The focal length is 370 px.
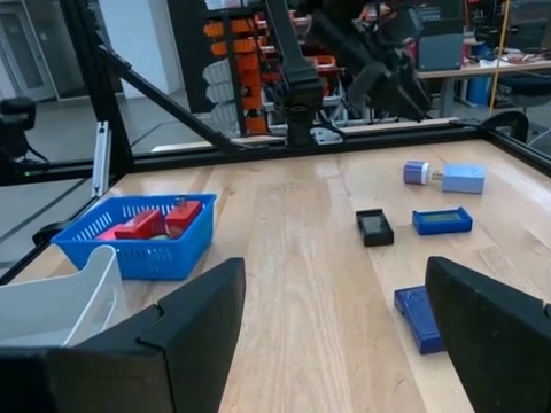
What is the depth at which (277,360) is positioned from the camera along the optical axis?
0.29 meters

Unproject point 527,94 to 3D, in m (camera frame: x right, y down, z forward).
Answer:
(1.845, -0.821, 2.576)

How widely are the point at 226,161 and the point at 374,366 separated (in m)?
0.54

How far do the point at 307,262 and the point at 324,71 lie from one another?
6.608 ft

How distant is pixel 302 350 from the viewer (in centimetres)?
29.5

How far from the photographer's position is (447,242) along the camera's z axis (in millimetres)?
402

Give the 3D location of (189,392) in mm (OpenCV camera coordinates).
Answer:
(-16, 34, 69)

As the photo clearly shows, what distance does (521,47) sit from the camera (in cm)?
247.6

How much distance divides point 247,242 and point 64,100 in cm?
616.2

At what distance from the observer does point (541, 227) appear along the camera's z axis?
40.5 centimetres

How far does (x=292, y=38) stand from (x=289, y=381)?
0.60 meters

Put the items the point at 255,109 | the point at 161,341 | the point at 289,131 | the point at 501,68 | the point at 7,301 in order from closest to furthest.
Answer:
1. the point at 161,341
2. the point at 7,301
3. the point at 289,131
4. the point at 501,68
5. the point at 255,109

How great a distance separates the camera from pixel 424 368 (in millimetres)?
263

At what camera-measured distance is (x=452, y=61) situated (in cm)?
205.2

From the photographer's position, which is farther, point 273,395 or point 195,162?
point 195,162

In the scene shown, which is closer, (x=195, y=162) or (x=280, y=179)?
(x=280, y=179)

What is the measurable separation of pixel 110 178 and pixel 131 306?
42.4cm

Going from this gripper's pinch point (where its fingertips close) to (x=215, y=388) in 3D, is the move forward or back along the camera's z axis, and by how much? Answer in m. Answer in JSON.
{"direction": "back", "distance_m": 0.027}

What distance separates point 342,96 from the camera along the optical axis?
2.26 m

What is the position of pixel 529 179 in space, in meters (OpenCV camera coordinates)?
(0.373, -0.040, 0.516)

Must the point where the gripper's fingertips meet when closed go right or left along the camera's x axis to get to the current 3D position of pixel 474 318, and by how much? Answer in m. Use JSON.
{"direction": "right", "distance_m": 0.025}

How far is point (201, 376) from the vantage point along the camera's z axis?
7.3 centimetres

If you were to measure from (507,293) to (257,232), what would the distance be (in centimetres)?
40.9

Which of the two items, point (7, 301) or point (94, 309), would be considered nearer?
point (94, 309)

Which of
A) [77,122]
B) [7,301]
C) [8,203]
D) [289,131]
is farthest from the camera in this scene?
[77,122]

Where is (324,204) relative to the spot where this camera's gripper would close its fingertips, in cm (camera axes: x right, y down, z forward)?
(5.2, -2.1, 41.8)

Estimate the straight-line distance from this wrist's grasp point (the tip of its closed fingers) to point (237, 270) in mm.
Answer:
30
